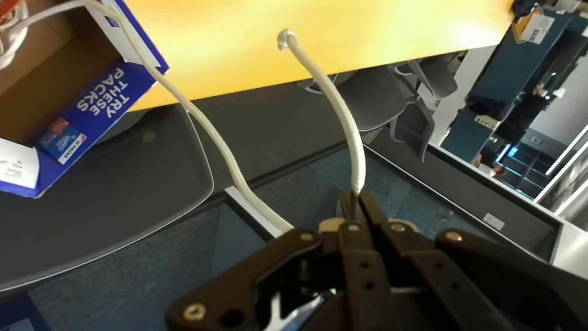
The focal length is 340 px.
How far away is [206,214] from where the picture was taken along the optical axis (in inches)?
116.18

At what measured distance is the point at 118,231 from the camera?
65.4 centimetres

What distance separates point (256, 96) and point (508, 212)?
4.015 meters

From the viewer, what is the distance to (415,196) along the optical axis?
4843mm

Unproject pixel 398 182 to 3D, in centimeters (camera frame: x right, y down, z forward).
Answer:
(148.9, 22.4, 490.1)

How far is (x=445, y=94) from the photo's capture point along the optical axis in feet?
6.344

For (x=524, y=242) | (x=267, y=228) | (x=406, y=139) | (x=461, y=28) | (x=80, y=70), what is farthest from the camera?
(x=524, y=242)

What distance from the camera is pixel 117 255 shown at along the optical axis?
7.939ft

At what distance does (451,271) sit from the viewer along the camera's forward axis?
3.71 inches

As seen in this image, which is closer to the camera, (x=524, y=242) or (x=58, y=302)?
(x=58, y=302)

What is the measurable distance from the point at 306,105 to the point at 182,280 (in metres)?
2.042

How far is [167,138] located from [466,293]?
2.528 ft

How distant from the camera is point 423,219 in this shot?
4.646m

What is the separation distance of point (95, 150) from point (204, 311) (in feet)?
2.431

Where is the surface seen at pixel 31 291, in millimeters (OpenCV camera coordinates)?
(-1590, 746, 2030)

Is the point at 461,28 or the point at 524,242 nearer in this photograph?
the point at 461,28

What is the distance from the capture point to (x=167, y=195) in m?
0.727

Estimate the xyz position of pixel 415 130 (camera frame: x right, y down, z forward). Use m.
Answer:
(0.848, -0.258, 2.375)

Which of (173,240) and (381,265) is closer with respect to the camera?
(381,265)

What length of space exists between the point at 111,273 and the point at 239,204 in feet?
3.500

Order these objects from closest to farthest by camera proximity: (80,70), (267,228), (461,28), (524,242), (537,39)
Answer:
1. (80,70)
2. (461,28)
3. (267,228)
4. (537,39)
5. (524,242)

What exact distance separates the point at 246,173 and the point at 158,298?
1.430m

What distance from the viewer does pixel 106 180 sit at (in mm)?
679
